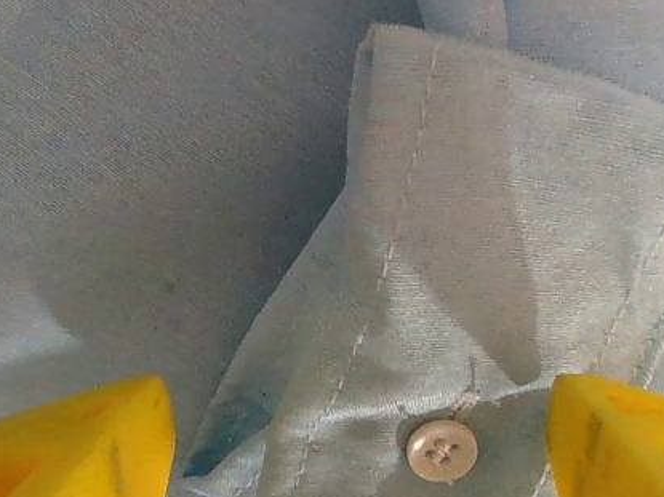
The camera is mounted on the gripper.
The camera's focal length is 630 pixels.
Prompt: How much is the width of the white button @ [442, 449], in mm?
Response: 11 millimeters

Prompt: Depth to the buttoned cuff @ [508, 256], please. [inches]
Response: 3.4 inches

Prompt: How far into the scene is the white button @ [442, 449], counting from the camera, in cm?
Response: 9.2 centimeters

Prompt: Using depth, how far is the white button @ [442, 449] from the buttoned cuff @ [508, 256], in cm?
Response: 3.1 centimeters

